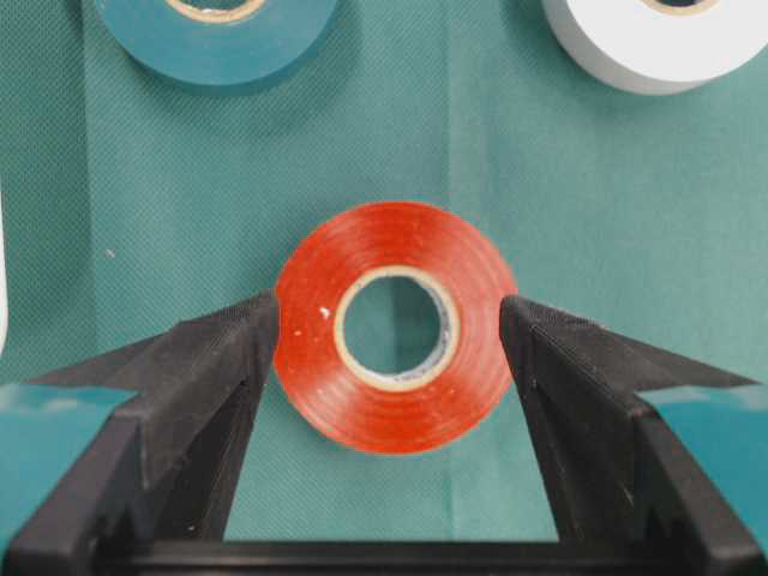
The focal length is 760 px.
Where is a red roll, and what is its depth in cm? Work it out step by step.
Position in the image: (420, 408)
Endpoints: (394, 454), (398, 203)
Span in the image = sqrt((398 - 394)^2 + (454 - 203)^2) = 251 px
Actual span: about 7.4 cm
Distance = focal length * actual span / span in the image = 760 * 7.4 / 251 = 22.4 cm
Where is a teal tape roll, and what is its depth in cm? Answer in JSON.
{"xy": [252, 45], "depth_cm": 22.1}
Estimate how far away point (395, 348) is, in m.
0.24
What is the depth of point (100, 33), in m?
0.23
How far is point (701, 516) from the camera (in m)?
0.08
